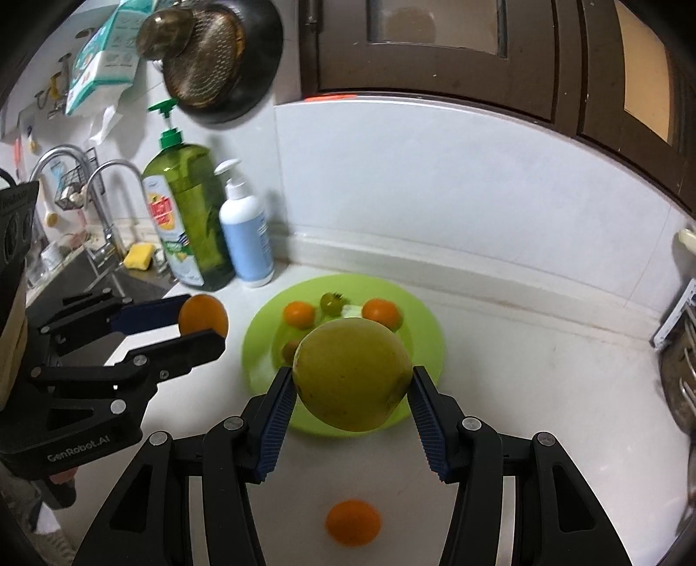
Operator: Between the surface at (208, 483) and the big yellow-green round fruit located at (353, 371), which is nearer the lens?
Robot: The surface at (208, 483)
Operator: Camera-to-surface at (234, 157) range in inches?
Robot: Approx. 13.7 inches
Operator: Of the two, the surface at (510, 351) and the surface at (178, 313), which is closest to the camera?
Robot: The surface at (178, 313)
Operator: Can you tell how far the surface at (469, 105) is from the camera in inches?
Robot: Approx. 10.1 inches
